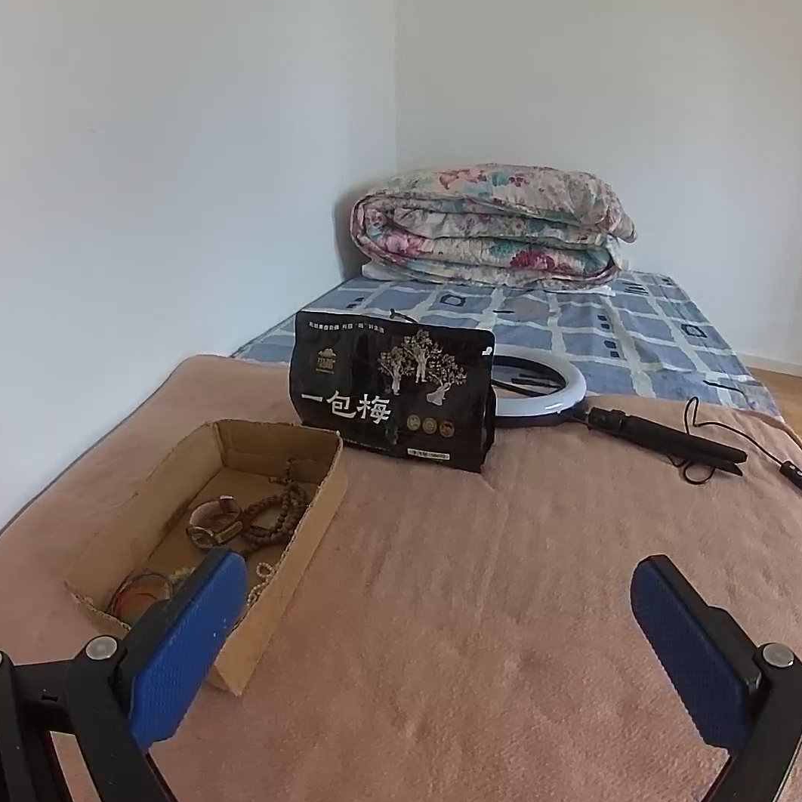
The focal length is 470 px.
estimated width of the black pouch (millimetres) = 146
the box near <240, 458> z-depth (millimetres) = 486
